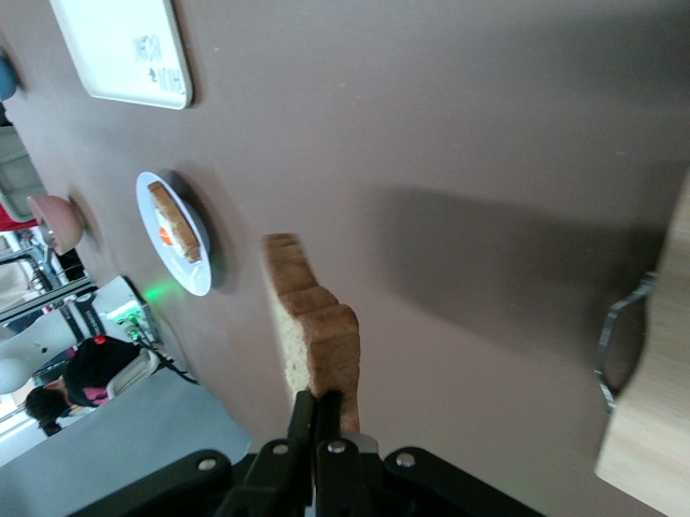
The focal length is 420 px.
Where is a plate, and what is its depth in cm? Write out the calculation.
Location: (192, 277)
Opposite edges: (146, 172), (206, 292)
Apparent size = √((206 - 146)² + (292 - 172)²) = 134 px
Actual size ≈ 20.7 cm
Depth = focal length × actual size / apparent size = 420 × 20.7 / 134 = 64.9 cm
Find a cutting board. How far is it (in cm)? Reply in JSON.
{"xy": [645, 449], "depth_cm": 27.6}
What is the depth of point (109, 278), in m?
1.431
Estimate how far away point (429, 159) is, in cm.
31.1
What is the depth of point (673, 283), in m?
0.223
